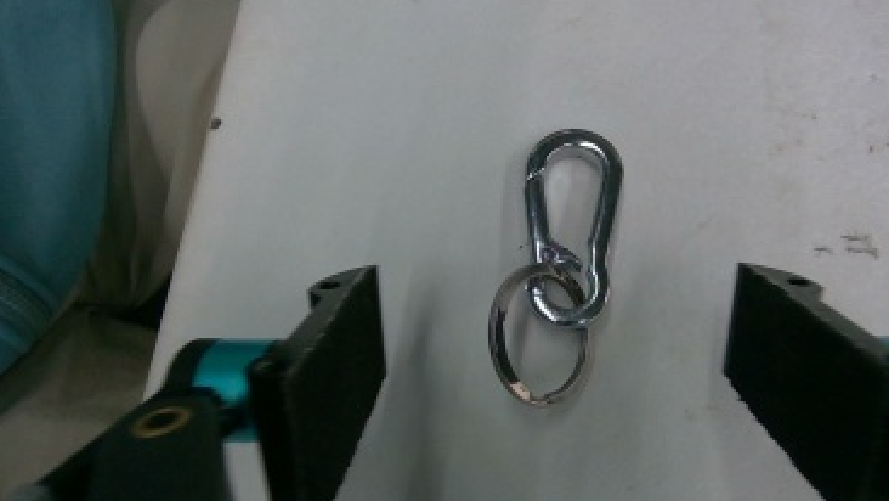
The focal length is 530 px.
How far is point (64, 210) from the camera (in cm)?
24.9
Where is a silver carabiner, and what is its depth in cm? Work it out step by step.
Pixel: (569, 142)
Edge pixels: (557, 323), (579, 130)
Size in the image = sqrt((579 - 557)**2 + (323 - 130)**2) = 194 px
True size ~ 4.8 cm
Distance from the camera = focal length * true size / size in the image = 530 * 4.8 / 194 = 13.1 cm
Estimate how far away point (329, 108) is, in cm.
13.4
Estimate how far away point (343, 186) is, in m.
0.130
